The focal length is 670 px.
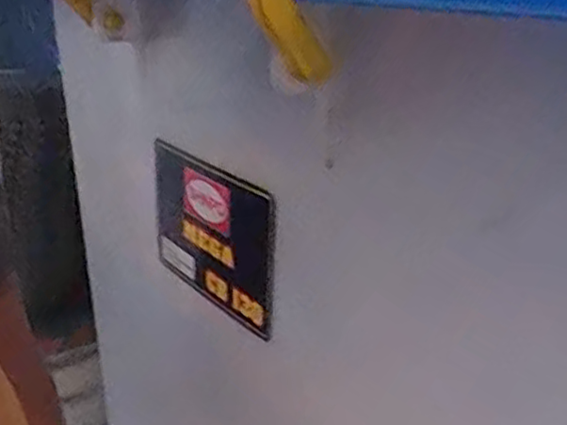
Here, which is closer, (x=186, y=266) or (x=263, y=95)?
(x=263, y=95)

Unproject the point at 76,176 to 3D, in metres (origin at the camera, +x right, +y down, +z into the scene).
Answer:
(-0.144, -0.025, 0.464)

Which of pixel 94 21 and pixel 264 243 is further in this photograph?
pixel 94 21

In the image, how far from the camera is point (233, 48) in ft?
0.867

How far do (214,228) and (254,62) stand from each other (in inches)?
3.27

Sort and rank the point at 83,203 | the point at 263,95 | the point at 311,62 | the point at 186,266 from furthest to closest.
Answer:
the point at 83,203, the point at 186,266, the point at 263,95, the point at 311,62

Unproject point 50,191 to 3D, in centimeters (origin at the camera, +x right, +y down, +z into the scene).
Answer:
(-17.2, -1.5, 49.0)

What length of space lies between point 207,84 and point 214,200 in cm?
5.1

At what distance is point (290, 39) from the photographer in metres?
0.194

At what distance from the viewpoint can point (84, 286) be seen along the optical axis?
1.637 ft

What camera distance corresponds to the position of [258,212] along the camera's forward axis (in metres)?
0.271

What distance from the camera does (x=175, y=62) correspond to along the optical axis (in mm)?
305

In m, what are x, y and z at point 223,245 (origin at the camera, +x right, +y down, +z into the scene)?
(-0.027, 0.015, 0.299)

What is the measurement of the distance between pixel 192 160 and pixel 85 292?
0.778ft

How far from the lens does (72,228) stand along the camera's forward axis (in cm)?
48.7

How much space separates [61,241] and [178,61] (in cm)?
24.5

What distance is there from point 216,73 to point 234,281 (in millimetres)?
91

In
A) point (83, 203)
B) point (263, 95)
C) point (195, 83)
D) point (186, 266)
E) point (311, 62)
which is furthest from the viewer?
point (83, 203)

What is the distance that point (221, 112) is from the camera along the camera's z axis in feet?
0.942

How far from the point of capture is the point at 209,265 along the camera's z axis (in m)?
0.312

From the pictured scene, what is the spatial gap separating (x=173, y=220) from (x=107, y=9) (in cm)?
10.4

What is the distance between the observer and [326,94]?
0.218 m

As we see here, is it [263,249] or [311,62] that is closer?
[311,62]
